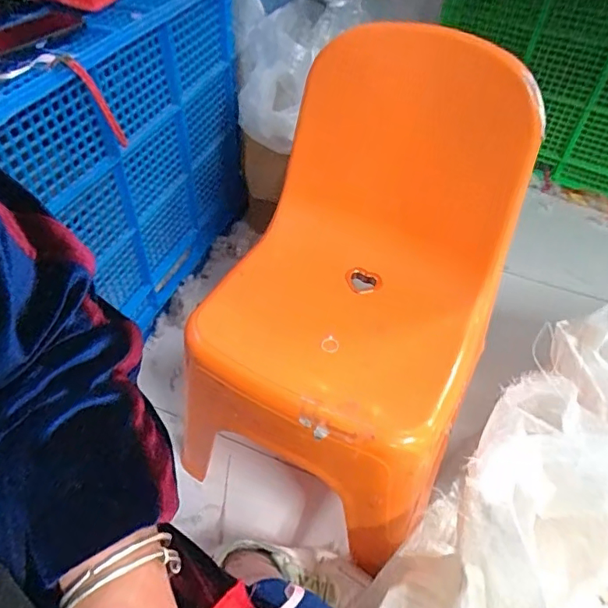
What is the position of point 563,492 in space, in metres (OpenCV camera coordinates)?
(0.274, 0.197, 0.551)

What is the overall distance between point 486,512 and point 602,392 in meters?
0.283

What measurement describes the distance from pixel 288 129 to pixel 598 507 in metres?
0.672

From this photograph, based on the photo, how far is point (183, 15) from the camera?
73.8 cm

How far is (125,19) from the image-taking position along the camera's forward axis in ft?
2.252

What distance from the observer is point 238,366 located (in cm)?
56.7

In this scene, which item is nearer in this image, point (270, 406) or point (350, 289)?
point (270, 406)

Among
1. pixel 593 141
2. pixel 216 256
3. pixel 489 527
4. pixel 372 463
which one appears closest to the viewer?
pixel 489 527

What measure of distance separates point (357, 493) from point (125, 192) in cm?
54.3

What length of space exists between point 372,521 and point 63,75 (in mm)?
653

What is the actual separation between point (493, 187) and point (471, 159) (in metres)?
0.043

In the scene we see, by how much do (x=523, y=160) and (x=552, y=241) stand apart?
0.932 meters

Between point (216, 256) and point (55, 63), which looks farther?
point (216, 256)

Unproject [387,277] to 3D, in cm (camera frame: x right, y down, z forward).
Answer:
(11.3, -3.8, 68.8)

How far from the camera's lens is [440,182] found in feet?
1.956

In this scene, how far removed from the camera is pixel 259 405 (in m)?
0.563

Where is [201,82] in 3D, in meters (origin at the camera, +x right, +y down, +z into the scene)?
(-0.174, -0.378, 0.827)

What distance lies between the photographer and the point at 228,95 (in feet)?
2.848

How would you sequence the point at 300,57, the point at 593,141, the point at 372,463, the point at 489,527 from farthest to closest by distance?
the point at 593,141 > the point at 300,57 > the point at 372,463 > the point at 489,527

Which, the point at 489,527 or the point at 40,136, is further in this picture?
the point at 40,136

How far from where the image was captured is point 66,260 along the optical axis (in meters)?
0.323

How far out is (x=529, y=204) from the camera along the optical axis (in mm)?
1334

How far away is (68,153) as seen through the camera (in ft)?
2.106
